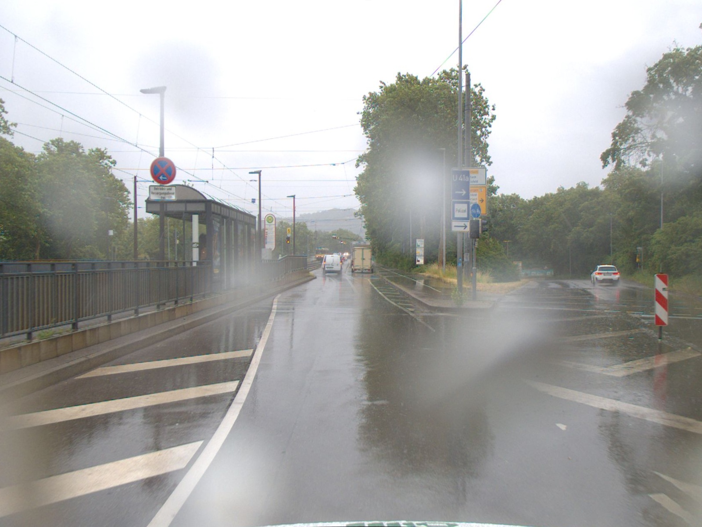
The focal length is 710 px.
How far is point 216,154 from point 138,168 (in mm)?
1718

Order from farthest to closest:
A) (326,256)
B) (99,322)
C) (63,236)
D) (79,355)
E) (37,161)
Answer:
(63,236)
(37,161)
(326,256)
(99,322)
(79,355)

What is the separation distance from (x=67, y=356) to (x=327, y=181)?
13197 millimetres

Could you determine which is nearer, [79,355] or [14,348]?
[14,348]

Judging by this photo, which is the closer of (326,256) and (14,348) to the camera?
(14,348)

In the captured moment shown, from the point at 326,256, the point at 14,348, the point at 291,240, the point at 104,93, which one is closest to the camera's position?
the point at 14,348

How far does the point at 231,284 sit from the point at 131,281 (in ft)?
31.9

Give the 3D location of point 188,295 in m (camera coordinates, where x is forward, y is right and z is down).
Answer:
(17.14, -3.90, 0.74)

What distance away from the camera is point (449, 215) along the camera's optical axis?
2214 cm

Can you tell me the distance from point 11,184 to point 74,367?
5251 centimetres

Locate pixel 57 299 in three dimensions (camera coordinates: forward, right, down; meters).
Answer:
(9.89, -4.07, 0.48)

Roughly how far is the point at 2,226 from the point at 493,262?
157 ft

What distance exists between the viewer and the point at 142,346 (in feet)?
38.9

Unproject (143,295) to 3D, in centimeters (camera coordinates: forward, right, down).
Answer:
(1374, -399, 60)

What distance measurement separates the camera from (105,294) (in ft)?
38.5

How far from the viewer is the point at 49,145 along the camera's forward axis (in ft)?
257

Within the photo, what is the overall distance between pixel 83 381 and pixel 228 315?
9.84 metres

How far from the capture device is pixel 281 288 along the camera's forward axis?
1289 inches

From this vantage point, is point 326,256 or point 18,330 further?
point 326,256

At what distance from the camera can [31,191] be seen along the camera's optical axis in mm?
57425

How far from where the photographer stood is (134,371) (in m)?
9.76

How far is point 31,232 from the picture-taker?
62.2 m

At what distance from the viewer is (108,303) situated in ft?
39.1
